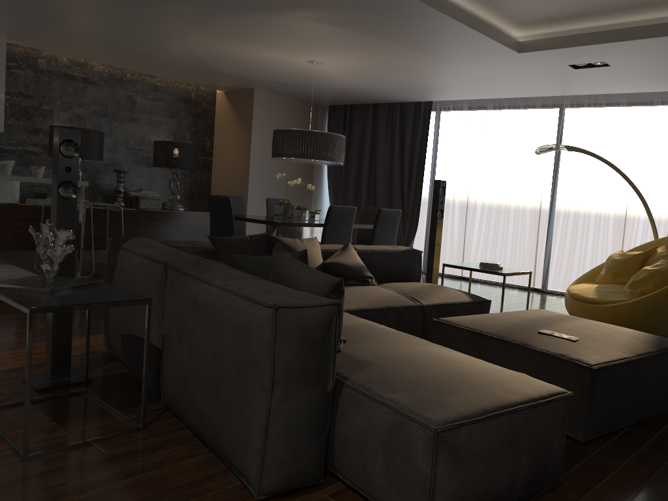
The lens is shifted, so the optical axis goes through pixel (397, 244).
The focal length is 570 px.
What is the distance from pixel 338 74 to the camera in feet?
22.5

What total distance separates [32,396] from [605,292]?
4.15 meters

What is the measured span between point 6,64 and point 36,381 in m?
5.55

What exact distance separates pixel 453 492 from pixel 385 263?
9.38 ft

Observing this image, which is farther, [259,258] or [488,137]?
[488,137]

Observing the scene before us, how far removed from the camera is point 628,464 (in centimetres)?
247

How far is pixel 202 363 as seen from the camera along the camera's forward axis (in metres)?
2.17

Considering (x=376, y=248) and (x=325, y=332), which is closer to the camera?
(x=325, y=332)

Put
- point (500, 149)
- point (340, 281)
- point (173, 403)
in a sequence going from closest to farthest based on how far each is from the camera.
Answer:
point (340, 281), point (173, 403), point (500, 149)

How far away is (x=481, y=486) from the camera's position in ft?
5.96

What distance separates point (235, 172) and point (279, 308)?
23.2 feet

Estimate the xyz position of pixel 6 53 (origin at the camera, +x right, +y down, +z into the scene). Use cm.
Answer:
(-457, -224, 672)

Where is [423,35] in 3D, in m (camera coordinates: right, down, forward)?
(0.23, -1.82, 4.98)

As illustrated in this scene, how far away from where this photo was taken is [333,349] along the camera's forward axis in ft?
6.64

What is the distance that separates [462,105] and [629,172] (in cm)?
254

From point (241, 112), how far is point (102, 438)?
682 cm

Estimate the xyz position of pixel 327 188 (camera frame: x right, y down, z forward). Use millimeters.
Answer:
(-1181, -945, 9695)

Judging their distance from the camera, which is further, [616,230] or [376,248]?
[616,230]

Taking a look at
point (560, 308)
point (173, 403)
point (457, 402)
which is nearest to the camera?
point (457, 402)

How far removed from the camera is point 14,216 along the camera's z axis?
635 cm

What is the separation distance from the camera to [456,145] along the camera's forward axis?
27.6 ft

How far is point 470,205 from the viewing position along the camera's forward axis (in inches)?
326

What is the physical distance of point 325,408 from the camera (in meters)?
2.02
